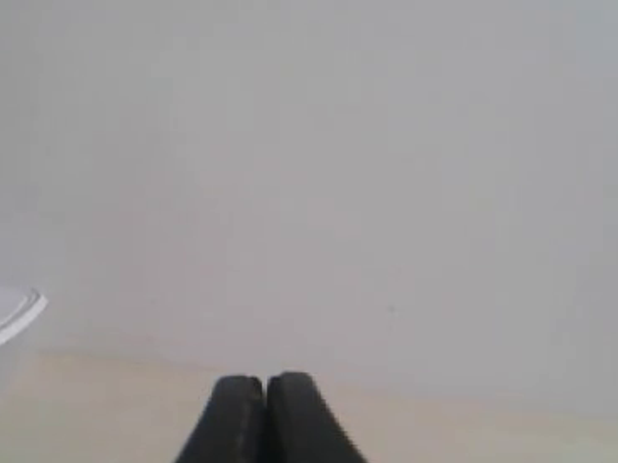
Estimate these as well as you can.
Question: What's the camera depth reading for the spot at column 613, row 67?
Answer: 660 mm

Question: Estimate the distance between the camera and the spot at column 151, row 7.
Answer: 648 mm

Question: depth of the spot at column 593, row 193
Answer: 689 mm

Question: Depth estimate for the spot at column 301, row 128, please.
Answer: 675 mm

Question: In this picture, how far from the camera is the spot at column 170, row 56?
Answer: 659 mm

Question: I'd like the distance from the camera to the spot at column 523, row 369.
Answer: 736 mm

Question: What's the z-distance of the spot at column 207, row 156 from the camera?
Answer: 683 mm

